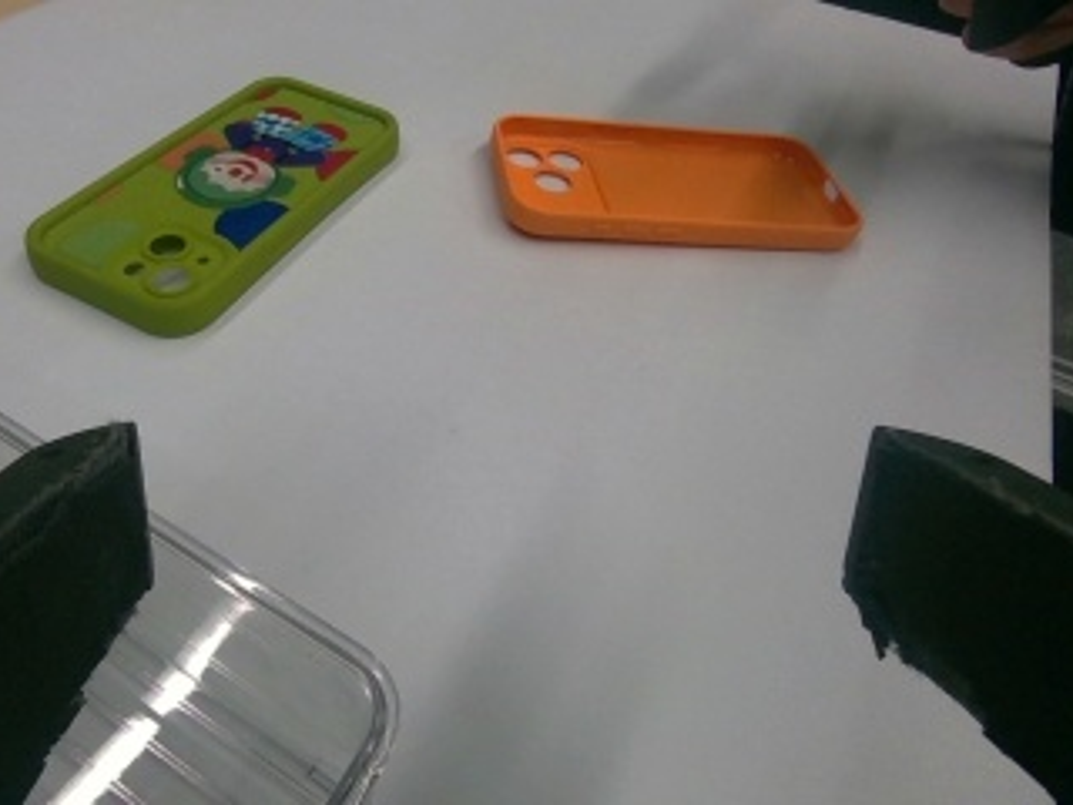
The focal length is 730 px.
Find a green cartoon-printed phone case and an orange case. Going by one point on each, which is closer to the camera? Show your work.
Green cartoon-printed phone case: pixel (169, 236), depth: about 25.8 cm
Orange case: pixel (601, 179), depth: about 32.1 cm
Compare the depths: 25.8 < 32.1
Answer: green cartoon-printed phone case
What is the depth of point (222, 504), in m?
0.20
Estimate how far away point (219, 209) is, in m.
0.27
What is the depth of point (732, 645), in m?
0.19
